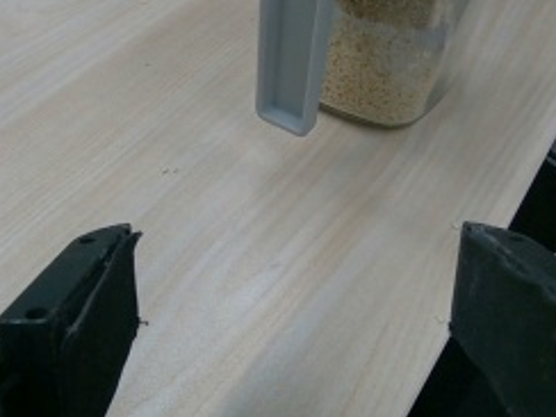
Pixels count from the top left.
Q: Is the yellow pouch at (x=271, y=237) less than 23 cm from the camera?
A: not in the image
